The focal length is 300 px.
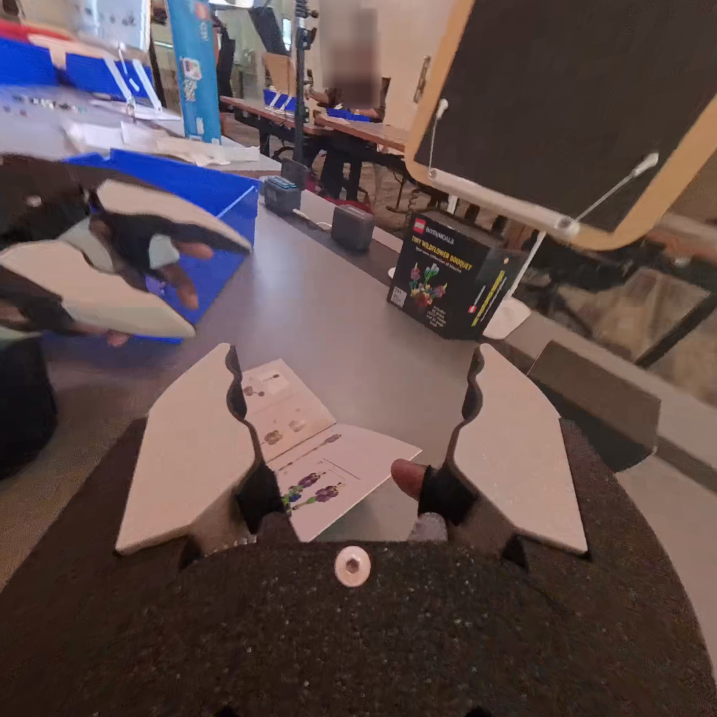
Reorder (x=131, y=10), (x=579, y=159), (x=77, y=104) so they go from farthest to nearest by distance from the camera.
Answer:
1. (x=77, y=104)
2. (x=131, y=10)
3. (x=579, y=159)

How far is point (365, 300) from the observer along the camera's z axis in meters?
0.456

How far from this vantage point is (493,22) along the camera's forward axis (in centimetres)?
36.7

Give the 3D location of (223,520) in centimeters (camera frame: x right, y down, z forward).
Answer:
(-2.9, 3.5, 6.5)

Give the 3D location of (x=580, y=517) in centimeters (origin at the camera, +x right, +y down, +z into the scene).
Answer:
(4.5, 3.3, 6.2)

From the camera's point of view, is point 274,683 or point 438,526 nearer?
point 274,683

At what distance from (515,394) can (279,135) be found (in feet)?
9.638

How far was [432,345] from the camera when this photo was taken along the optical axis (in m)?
0.405

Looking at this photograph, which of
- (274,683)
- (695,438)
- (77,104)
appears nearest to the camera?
(274,683)

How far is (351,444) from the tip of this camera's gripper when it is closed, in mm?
110

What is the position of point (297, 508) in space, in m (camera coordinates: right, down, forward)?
(-0.034, 0.084, 0.167)

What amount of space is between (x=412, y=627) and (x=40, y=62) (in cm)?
176.9

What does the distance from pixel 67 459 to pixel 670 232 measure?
5.936 ft

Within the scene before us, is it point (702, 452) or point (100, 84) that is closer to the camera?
point (702, 452)

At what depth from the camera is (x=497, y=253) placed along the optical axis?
1.115 ft

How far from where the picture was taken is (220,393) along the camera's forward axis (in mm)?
93

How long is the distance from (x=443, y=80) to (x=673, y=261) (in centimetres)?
146.5

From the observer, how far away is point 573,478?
6.9cm

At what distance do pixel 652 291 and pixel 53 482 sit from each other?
421.8cm

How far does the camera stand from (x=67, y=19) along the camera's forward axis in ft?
2.811

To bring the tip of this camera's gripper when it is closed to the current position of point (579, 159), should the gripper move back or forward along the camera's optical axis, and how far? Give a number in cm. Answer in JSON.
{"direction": "forward", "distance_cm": 20.2}

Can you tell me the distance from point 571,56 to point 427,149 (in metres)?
0.174

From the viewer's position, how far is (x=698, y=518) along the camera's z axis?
0.284 metres

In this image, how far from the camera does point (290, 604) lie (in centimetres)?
4.5

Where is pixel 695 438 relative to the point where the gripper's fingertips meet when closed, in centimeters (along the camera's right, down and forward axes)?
(41.6, 10.6, 22.5)

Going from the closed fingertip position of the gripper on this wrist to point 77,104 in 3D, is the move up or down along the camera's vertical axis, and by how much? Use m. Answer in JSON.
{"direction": "up", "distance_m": 0.756}

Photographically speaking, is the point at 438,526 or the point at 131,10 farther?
the point at 131,10
